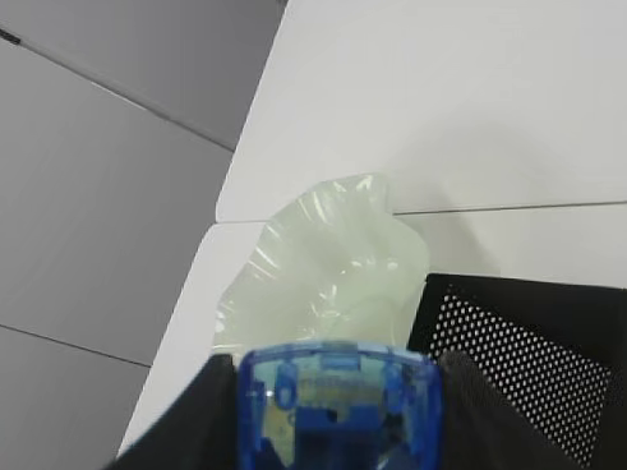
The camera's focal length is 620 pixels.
The pen holder located at (567, 364) is at a depth of 231 mm.
The distance separating the pen holder located at (567, 364) and point (198, 42) is roughly 1093 mm.
In camera coordinates, point (198, 42) has a depth of 1195 mm.
The estimated depth of the plate located at (318, 263) from the camera is 439 mm.
In this photo, of point (60, 289) and the blue pencil sharpener located at (337, 461), the more distant one is point (60, 289).
Relative to point (358, 457), point (617, 33) is further back by 210 mm.
